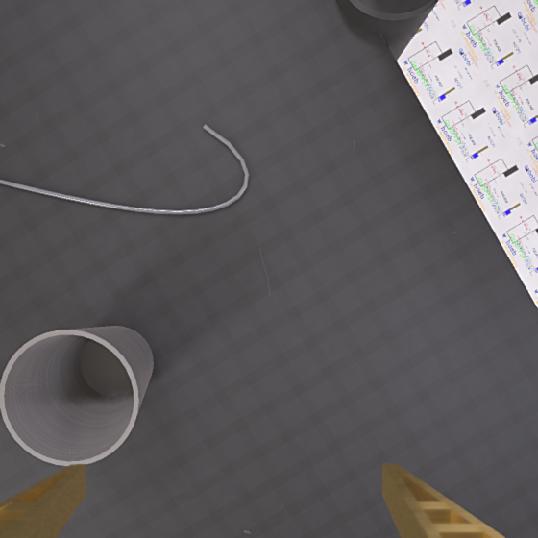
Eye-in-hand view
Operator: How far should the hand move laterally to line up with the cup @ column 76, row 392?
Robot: Roughly 13.9cm to the left for the cup @ column 76, row 392.
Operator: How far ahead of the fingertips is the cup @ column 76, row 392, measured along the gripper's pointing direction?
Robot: 19.3cm forward.
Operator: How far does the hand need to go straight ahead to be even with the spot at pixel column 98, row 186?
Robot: 20.7cm more.
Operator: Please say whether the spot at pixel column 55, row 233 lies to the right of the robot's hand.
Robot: No.
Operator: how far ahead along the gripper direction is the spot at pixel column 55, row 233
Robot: 20.8cm.
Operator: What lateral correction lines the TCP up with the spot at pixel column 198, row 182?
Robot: 4.7cm to the left or so.
